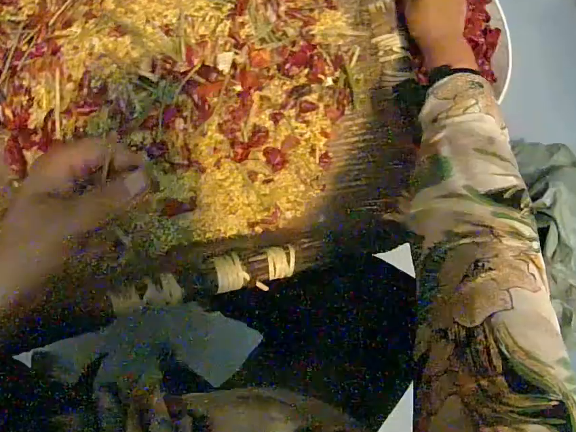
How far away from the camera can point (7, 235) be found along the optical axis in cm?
36.4

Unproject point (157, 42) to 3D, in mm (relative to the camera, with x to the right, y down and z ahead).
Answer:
(-144, -185, 410)

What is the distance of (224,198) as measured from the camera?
47.6 cm

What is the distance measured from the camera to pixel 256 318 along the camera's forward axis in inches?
16.34

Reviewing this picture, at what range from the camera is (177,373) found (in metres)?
0.388

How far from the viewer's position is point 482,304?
249 millimetres

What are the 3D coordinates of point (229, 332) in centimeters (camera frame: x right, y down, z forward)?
(-5.7, 11.7, 40.2)

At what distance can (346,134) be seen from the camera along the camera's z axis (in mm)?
500

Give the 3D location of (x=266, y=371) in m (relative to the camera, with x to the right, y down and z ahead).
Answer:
(-0.022, 0.162, 0.413)

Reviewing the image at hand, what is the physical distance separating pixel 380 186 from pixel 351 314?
0.151 metres

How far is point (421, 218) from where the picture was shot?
1.152 ft

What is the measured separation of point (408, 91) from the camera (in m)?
0.465

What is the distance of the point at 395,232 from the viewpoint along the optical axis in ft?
1.509
